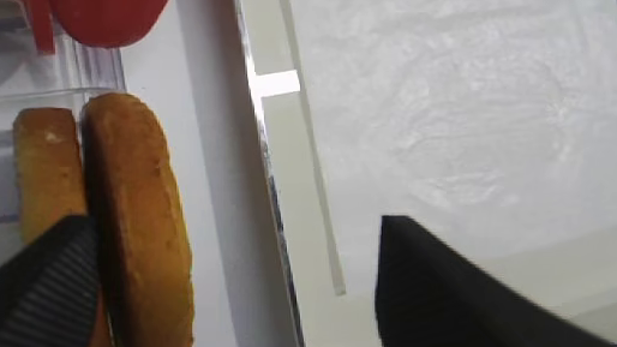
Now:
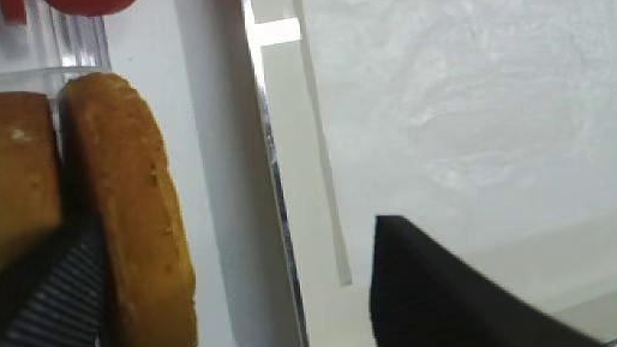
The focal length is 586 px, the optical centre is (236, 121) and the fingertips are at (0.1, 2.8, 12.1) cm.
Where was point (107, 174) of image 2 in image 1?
[119, 167]
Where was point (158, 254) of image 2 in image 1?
[160, 231]
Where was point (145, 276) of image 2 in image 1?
[149, 249]
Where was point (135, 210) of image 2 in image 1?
[141, 195]
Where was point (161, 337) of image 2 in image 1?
[163, 305]
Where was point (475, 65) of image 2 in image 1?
[457, 93]
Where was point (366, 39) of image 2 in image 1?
[355, 69]
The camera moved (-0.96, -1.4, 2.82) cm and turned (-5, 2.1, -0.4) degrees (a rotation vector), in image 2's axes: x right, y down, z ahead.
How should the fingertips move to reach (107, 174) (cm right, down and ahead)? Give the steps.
Match in image 1: (119, 167)
Lens distortion: small
Without the rotation = (119, 167) rotated by (5, -2.1, 0.4) degrees = (97, 115)
Disparity in y = 115 − 174 = -59 px
Pixels from centre = 115 − 121 = -6 px
Depth = (focal length × move down − pixels from centre × move ahead) ÷ disparity = (586 × (-1.4) − (-6) × 2.82) ÷ (-59) = (-820.4 − (-16.92)) ÷ (-59) = -803.48 ÷ (-59) = 13.6 cm
Right of the camera = (x − centre x) × depth ÷ focal length = (107 − 236) × 13.6 ÷ 586 = -3.0 cm
Down from the camera = (y − centre y) × depth ÷ focal length = (174 − 121) × 13.6 ÷ 586 = 1.2 cm
From the fingertips = (right, down, depth) − fingertips = (-3.0, 1.2, 13.6) − (0.1, 2.8, 12.1) = (-3.1, -1.6, 1.5) cm
Between the fingers? no
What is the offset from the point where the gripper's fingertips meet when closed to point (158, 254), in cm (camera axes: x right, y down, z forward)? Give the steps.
Match in image 1: (160, 231)
Lens distortion: small
Without the rotation = (160, 231) rotated by (5, -2.1, 0.4) degrees = (139, 179)
Disparity in y = 179 − 254 = -75 px
Pixels from centre = 179 − 121 = 58 px
Depth = (focal length × move down − pixels from centre × move ahead) ÷ disparity = (586 × (-1.4) − 58 × 2.82) ÷ (-75) = (-820.4 − 163.56) ÷ (-75) = -983.96 ÷ (-75) = 13.1 cm
Right of the camera = (x − centre x) × depth ÷ focal length = (158 − 236) × 13.1 ÷ 586 = -1.7 cm
Down from the camera = (y − centre y) × depth ÷ focal length = (254 − 121) × 13.1 ÷ 586 = 3.0 cm
From the fingertips = (right, down, depth) − fingertips = (-1.7, 3.0, 13.1) − (0.1, 2.8, 12.1) = (-1.8, 0.2, 1.0) cm
Between the fingers? maybe
